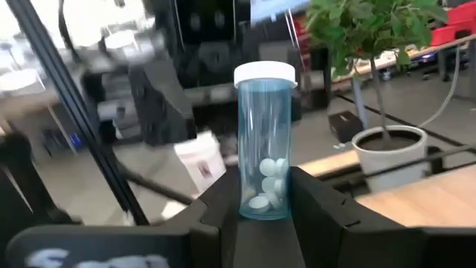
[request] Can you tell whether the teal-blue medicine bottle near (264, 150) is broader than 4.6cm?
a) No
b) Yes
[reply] a
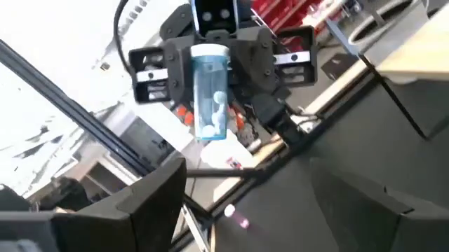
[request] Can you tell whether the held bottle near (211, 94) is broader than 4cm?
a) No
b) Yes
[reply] a
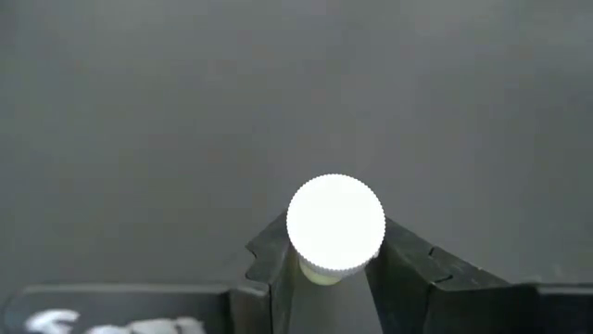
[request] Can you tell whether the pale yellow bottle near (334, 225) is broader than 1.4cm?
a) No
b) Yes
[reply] b
